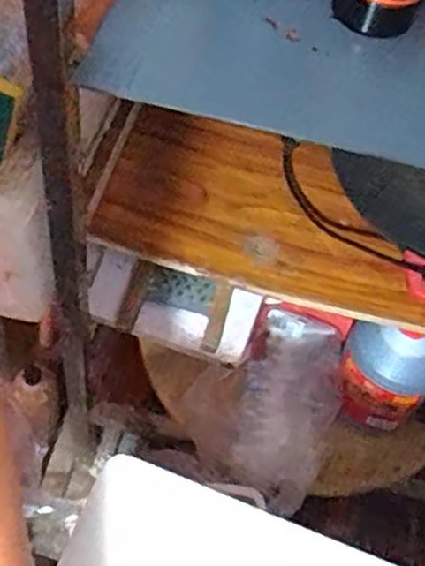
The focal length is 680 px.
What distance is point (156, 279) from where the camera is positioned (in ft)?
2.99

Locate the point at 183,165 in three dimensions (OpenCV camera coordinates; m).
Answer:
(-0.040, -0.162, 0.927)

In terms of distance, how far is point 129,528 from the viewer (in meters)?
0.53

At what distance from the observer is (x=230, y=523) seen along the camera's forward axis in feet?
1.78

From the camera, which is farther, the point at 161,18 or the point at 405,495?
the point at 405,495

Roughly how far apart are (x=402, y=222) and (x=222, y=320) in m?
0.28

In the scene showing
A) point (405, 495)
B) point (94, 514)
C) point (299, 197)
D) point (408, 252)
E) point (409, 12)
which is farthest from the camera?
point (405, 495)

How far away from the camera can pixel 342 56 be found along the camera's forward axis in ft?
1.87

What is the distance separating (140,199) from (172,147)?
10.6 cm

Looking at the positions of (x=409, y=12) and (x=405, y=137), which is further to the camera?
(x=409, y=12)

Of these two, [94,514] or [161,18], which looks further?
[161,18]

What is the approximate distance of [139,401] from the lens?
3.553 feet

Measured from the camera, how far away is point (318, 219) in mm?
899

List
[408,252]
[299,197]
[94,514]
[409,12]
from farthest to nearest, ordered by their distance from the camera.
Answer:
1. [299,197]
2. [408,252]
3. [409,12]
4. [94,514]

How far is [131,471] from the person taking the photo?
0.55m

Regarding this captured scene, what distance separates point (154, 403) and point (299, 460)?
0.24 meters

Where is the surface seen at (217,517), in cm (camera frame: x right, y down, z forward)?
(0.4, 17.5, 54.4)

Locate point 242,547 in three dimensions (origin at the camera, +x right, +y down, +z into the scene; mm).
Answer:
(23, 193, 537)

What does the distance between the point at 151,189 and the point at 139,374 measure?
0.33 m

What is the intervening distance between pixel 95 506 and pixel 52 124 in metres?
0.32

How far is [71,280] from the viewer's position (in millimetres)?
785

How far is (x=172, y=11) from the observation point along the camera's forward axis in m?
0.64

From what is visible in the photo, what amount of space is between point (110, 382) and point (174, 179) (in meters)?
0.36
